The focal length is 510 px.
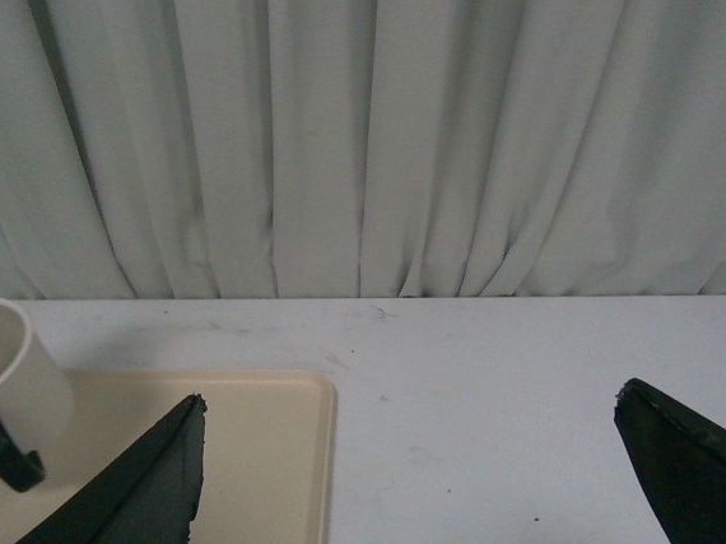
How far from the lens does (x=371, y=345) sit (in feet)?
1.82

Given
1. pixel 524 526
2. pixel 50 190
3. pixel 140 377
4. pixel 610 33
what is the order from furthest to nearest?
pixel 50 190 > pixel 140 377 > pixel 610 33 > pixel 524 526

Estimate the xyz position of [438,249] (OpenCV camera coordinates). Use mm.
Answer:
(88, -27, 599)

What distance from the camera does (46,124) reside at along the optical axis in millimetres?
490

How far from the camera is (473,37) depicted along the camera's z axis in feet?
1.58

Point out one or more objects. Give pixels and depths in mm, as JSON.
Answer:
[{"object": "plate", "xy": [261, 483], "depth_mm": 390}]

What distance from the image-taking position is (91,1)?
0.44m

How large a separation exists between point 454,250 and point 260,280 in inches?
9.25

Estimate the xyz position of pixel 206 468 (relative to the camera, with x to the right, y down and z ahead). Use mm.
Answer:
(-127, 159, 403)

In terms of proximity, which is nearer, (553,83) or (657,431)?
(657,431)

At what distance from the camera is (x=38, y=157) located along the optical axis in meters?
0.51

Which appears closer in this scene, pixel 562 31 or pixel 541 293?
pixel 562 31

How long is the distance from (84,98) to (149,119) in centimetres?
7.2

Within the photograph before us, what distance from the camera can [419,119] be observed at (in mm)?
493

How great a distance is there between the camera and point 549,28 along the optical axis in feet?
1.49

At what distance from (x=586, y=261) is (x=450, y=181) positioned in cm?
20.0

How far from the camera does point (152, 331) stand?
0.58 m

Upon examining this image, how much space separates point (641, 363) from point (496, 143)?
276 millimetres
